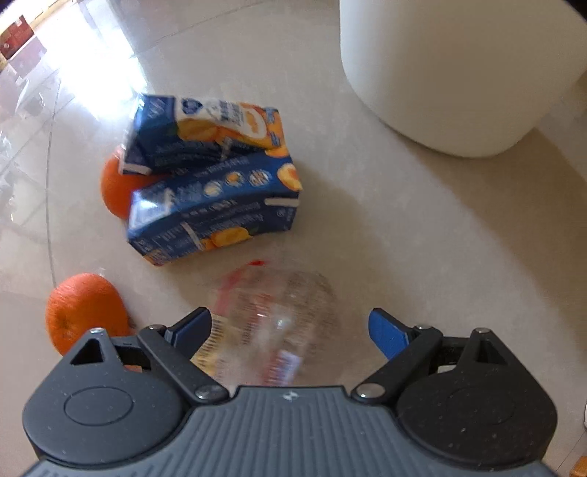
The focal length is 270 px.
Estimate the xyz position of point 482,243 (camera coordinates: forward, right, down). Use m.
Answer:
(0.188, 0.160, -0.001)

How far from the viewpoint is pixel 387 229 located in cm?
19.9

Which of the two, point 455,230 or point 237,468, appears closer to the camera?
point 237,468

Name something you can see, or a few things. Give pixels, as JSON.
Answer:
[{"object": "clear plastic wrapper", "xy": [273, 323]}]

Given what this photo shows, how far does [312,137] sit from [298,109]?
3.5cm

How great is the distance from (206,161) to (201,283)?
0.295ft

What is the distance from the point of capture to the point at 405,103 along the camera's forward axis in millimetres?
175

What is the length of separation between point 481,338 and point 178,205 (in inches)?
6.69

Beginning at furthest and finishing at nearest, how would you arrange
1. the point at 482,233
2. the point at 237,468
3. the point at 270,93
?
the point at 270,93, the point at 482,233, the point at 237,468

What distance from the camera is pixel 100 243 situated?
0.691 feet

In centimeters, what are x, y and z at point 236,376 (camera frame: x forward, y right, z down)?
(17.7, -3.8, 9.4)

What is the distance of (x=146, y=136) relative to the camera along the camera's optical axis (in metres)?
0.146

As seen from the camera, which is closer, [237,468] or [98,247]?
[237,468]

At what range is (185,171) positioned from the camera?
7.47 inches

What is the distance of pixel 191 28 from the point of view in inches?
11.67

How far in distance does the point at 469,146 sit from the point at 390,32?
10.8 centimetres

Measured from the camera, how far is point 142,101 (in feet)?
0.484

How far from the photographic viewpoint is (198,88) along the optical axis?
0.247 meters
